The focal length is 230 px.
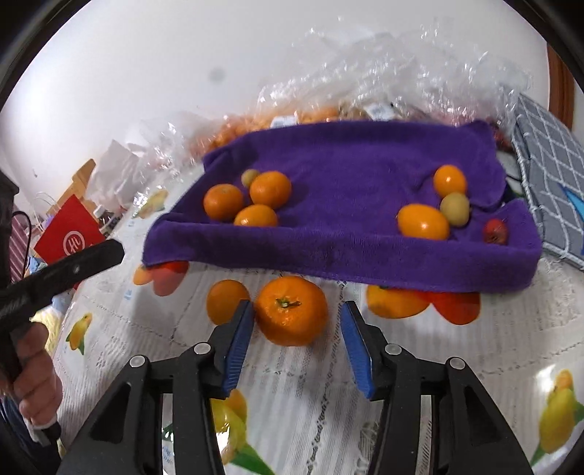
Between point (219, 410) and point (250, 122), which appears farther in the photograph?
point (250, 122)

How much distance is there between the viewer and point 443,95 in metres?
0.222

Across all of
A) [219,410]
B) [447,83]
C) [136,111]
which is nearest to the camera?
[219,410]

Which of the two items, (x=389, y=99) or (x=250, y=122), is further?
(x=250, y=122)

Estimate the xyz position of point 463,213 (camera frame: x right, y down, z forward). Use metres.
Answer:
(0.129, -0.027, 0.137)

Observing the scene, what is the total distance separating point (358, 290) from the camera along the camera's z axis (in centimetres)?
14.6

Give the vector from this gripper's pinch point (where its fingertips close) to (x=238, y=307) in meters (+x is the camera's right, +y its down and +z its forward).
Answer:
(-0.030, -0.007, -0.022)

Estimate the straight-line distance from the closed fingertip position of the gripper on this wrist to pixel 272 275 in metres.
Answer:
0.050

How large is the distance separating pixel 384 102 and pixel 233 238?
294 millimetres

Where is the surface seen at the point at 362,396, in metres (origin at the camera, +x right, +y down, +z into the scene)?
(0.037, 0.082, 0.102)

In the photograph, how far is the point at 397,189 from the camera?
194mm

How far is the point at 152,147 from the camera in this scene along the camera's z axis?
32.6 centimetres

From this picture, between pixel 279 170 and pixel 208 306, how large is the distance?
19.2 cm

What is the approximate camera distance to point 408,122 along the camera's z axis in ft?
0.742

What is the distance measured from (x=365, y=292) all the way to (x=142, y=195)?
0.367 m

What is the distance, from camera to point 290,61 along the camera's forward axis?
30.0cm

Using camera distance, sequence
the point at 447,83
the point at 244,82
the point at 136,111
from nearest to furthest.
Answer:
the point at 447,83 → the point at 244,82 → the point at 136,111

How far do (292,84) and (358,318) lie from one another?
0.404 m

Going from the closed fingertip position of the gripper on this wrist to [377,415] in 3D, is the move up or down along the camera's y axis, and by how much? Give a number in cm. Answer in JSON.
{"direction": "down", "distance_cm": 5.4}

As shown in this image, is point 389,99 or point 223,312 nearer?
point 223,312

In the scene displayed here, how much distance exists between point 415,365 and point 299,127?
307 mm

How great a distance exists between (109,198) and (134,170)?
0.114 metres

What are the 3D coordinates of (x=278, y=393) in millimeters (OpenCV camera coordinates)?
(-11, 86, 114)

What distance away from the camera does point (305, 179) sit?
24.0cm

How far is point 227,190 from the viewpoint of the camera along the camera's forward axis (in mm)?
212

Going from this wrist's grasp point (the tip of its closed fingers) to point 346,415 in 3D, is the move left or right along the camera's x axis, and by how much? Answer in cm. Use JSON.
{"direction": "right", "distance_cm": 2.7}

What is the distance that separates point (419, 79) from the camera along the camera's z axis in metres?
0.235
